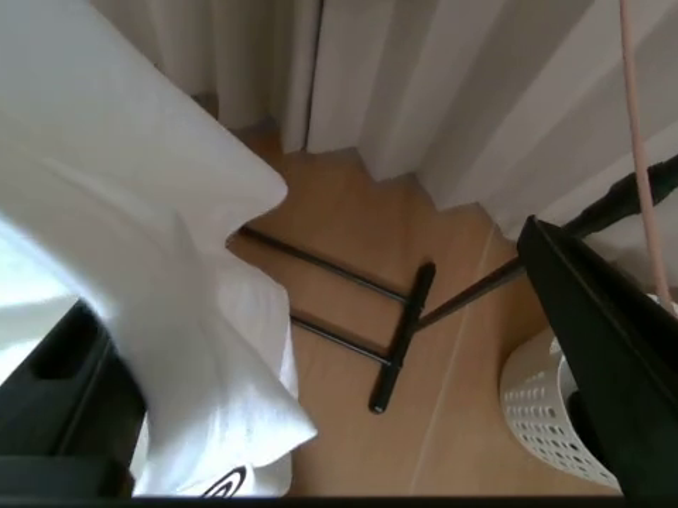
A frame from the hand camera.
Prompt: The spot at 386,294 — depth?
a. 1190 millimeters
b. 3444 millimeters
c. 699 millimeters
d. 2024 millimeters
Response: a

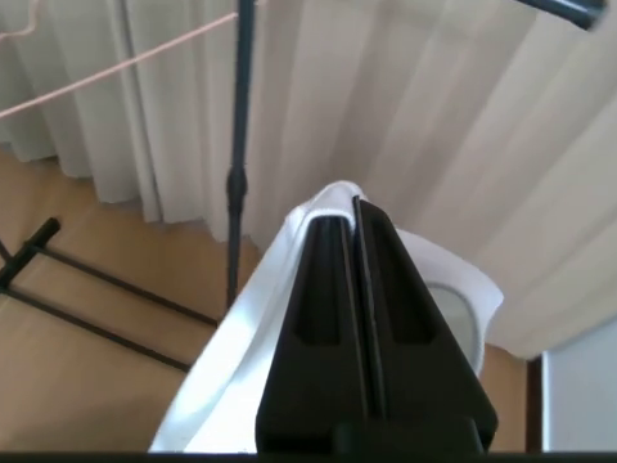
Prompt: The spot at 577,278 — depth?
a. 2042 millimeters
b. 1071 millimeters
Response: b

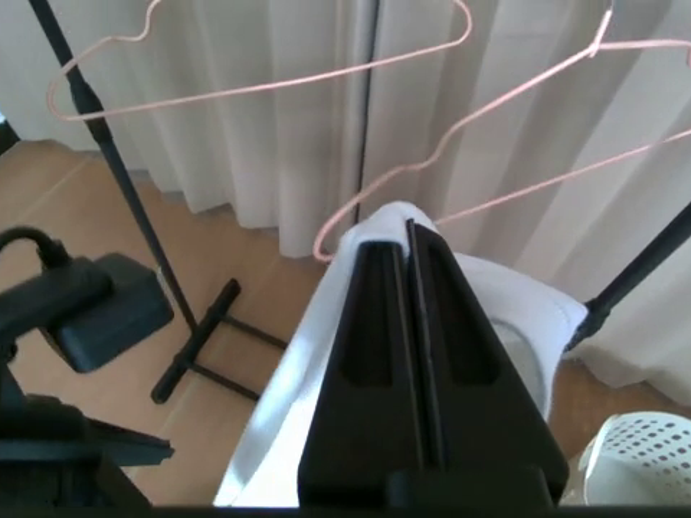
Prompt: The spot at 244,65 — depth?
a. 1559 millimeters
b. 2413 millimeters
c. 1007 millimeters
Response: c

